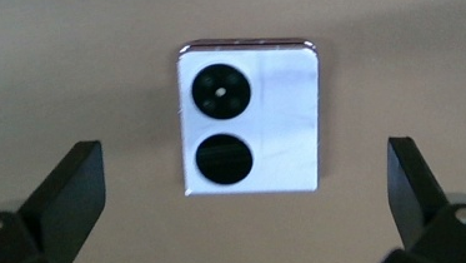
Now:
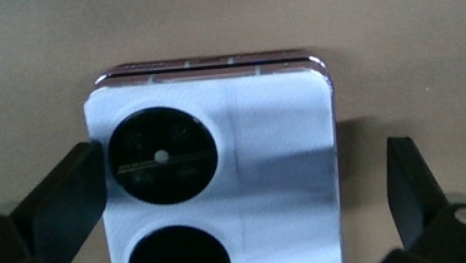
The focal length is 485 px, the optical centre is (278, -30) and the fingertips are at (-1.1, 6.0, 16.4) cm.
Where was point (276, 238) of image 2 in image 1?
[281, 145]
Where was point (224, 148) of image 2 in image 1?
[255, 90]
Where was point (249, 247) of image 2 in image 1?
[265, 149]
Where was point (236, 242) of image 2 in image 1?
[257, 146]
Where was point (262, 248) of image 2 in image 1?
[272, 151]
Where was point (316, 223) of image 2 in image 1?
[305, 137]
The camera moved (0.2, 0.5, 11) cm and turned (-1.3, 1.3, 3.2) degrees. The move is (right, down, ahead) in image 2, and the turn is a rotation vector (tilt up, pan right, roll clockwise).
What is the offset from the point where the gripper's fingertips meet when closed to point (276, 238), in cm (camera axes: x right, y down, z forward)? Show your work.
Same point in image 1: (281, 145)
Lens distortion: small
Without the rotation = (281, 145) rotated by (1.3, -1.3, -3.2) degrees = (279, 133)
Shift in y = 133 - 238 = -105 px
Pixels from centre = 133 - (-30) = 163 px
Depth = (focal length × move down - pixels from centre × move ahead) / shift = (485 × 0.5 - 163 × 11) / (-105) = (242.5 - 1793) / (-105) = -1550.5 / (-105) = 14.8 cm
Right of the camera = (x - centre x) × depth / focal length = (276 - 278) × 14.8 / 485 = -0.1 cm
Down from the camera = (y - centre y) × depth / focal length = (238 - (-30)) × 14.8 / 485 = 8.2 cm
From the fingertips = (right, down, depth) - fingertips = (-0.1, 8.2, 14.8) - (-1.1, 6.0, 16.4) = (1.0, 2.2, -1.6) cm
If I closed now, would that point be between the fingertips? no
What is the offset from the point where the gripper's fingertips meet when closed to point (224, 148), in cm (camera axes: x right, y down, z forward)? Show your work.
Same point in image 1: (255, 90)
Lens distortion: small
Without the rotation = (255, 90) rotated by (1.3, -1.3, -3.2) degrees = (251, 80)
Shift in y = 80 - 148 = -68 px
Pixels from centre = 80 - (-30) = 110 px
Depth = (focal length × move down - pixels from centre × move ahead) / shift = (485 × 0.5 - 110 × 11) / (-68) = (242.5 - 1210) / (-68) = -967.5 / (-68) = 14.2 cm
Right of the camera = (x - centre x) × depth / focal length = (224 - 278) × 14.2 / 485 = -1.6 cm
Down from the camera = (y - centre y) × depth / focal length = (148 - (-30)) × 14.2 / 485 = 5.2 cm
From the fingertips = (right, down, depth) - fingertips = (-1.6, 5.2, 14.2) - (-1.1, 6.0, 16.4) = (-0.5, -0.8, -2.2) cm
If I closed now, would that point be between the fingertips? maybe
